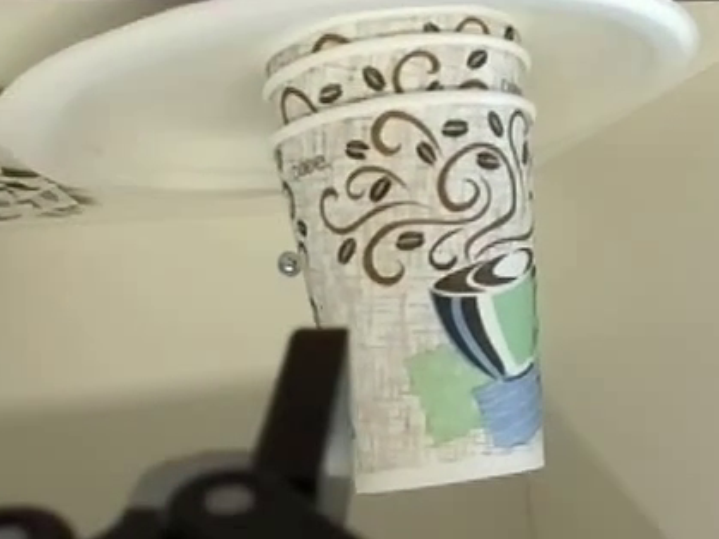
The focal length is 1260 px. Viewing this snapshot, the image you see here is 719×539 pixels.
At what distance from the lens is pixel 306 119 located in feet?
1.26

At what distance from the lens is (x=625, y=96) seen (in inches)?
18.27

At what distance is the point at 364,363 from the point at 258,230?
29.5 centimetres

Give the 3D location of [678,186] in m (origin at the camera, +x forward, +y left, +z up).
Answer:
(0.514, -0.133, 0.035)

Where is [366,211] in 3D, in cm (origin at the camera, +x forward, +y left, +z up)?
(37.5, -0.2, 1.7)

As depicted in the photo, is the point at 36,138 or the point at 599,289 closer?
the point at 36,138

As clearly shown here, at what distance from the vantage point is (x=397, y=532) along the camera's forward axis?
677mm

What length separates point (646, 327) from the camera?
1.810ft

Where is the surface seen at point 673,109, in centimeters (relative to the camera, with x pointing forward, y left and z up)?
(51.1, -13.0, 6.6)

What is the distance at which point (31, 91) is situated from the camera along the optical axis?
1.172 ft

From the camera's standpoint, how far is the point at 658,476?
0.56m

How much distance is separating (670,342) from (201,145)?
22.0cm

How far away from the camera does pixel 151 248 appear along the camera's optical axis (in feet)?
2.10

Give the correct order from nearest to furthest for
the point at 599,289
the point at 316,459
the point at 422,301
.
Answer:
the point at 316,459 → the point at 422,301 → the point at 599,289

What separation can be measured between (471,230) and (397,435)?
0.07 metres

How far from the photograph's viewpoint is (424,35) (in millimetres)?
374

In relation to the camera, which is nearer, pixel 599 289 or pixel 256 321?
pixel 599 289

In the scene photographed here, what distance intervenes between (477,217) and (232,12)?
0.341 feet

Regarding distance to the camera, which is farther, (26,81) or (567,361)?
(567,361)

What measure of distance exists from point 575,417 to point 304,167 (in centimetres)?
28.8

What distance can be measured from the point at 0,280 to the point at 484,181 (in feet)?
1.04

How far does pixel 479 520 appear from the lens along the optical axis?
688 millimetres

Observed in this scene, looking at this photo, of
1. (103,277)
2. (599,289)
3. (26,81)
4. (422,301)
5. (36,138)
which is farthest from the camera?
(103,277)
